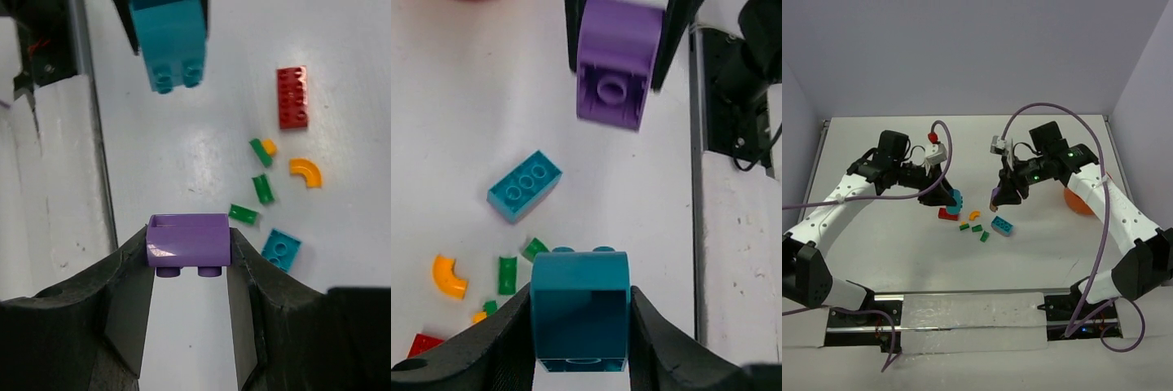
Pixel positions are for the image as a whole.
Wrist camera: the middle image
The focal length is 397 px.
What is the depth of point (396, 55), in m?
0.391
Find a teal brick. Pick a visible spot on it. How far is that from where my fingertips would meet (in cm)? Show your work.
Where the fingertips would meet: at (583, 292), depth ≈ 14.9 cm
Teal brick: at (581, 311), depth ≈ 12.7 cm
Ahead = object depth − fingertip depth = 12.7 − 14.9 = -2.2 cm
Right of the fingertips ≈ 0.0 cm
Down from the fingertips ≈ 0.4 cm
Total distance = √(ahead² + right² + down²) = √((-2.2)² + 0.0² + 0.4²) = 2.2 cm
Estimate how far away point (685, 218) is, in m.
0.445
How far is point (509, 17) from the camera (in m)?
0.451
